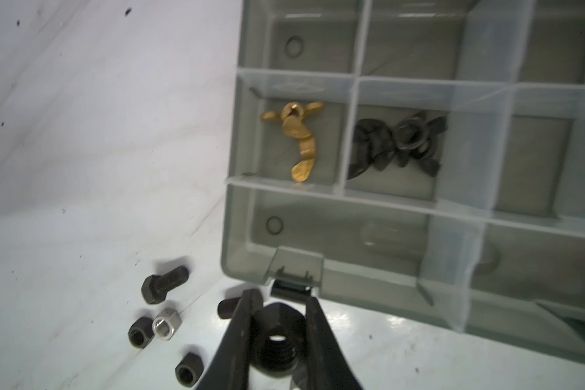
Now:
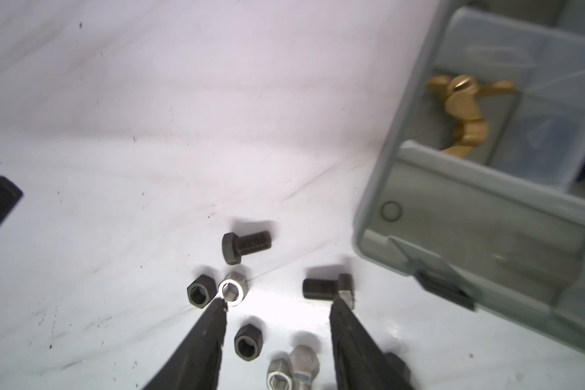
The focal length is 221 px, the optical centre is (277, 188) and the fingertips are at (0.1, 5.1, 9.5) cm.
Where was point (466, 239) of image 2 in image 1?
[338, 235]
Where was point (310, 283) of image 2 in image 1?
[222, 305]
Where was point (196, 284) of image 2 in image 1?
[134, 327]
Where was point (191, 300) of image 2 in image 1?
[134, 343]
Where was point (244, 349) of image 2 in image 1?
[184, 377]
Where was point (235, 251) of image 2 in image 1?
[154, 292]
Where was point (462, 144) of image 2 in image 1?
[305, 158]
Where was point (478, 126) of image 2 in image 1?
[308, 142]
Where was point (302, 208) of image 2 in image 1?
[207, 239]
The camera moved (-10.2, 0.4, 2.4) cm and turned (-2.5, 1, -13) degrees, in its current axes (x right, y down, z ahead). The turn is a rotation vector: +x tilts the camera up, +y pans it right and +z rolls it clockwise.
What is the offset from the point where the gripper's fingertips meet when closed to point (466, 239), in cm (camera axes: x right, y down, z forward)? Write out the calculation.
Match in image 1: (338, 235)
Lens distortion: small
With the camera's turn undone = (338, 235) rotated by (2.5, -1, 13) degrees = (322, 237)
Shift in x = 322 − 466 = -144 px
Pixels from centre = 322 − 277 = 45 px
Depth = (focal length × move right − pixels from centre × move ahead) ÷ shift = (221 × (-10.2) − 45 × 2.4) ÷ (-144) = (-2254.2 − 108) ÷ (-144) = -2362.2 ÷ (-144) = 16.4 cm
Right of the camera ≈ 14.1 cm
Down from the camera ≈ 3.5 cm
Offset = (right, down, depth) − fingertips = (14.1, 3.5, 16.4) − (0.1, 5.1, 9.5) = (14.0, -1.6, 6.9) cm
If I closed now, would that point be between the fingertips? no
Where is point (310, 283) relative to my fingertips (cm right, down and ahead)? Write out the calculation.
Match in image 1: (222, 305)
Lens distortion: small
With the camera's turn undone = (222, 305) rotated by (2.5, -1, 13) degrees = (196, 278)
Shift in x = 196 − 310 = -114 px
Pixels from centre = 196 − 277 = -81 px
Depth = (focal length × move right − pixels from centre × move ahead) ÷ shift = (221 × (-10.2) − (-81) × 2.4) ÷ (-114) = (-2254.2 − (-194.4)) ÷ (-114) = -2059.8 ÷ (-114) = 18.1 cm
Right of the camera ≈ 2.7 cm
Down from the camera ≈ 7.3 cm
Offset = (right, down, depth) − fingertips = (2.7, 7.3, 18.1) − (0.1, 5.1, 9.5) = (2.6, 2.2, 8.6) cm
If I closed now, would that point be between the fingertips? no
